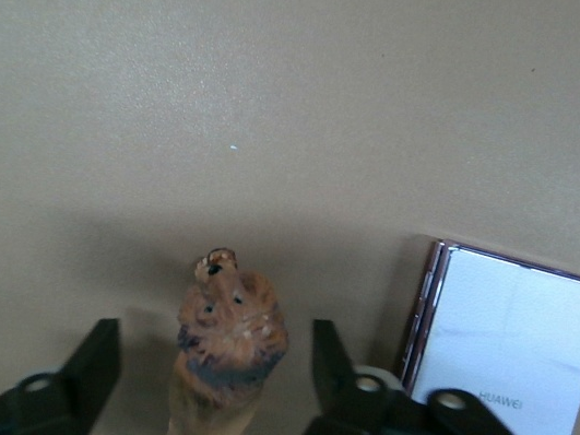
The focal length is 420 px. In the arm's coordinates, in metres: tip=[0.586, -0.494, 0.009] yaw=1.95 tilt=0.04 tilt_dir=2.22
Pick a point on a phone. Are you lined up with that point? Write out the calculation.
Phone: at (501, 348)
Spot straight below the gripper: (216, 337)
Error right in the picture ≈ 0.121 m
Error up in the picture ≈ -0.014 m
Picture right, in the arm's axes = (cos(yaw), sin(yaw)) = (cos(1.95), sin(1.95)) = (-0.370, 0.929)
Picture up, in the arm's axes = (-sin(yaw), cos(yaw)) = (-0.929, -0.370)
Move = error right * picture right + error up * picture up = 0.121 * (-0.370, 0.929) + (-0.014) * (-0.929, -0.370) = (-0.032, 0.118) m
Goal = tip + move = (0.586, -0.494) + (-0.032, 0.118) = (0.554, -0.376) m
Length of the move = sqrt((-0.032)^2 + 0.118^2) = 0.122 m
Lined up (within 0.02 m)? 0.122 >= 0.02, so no
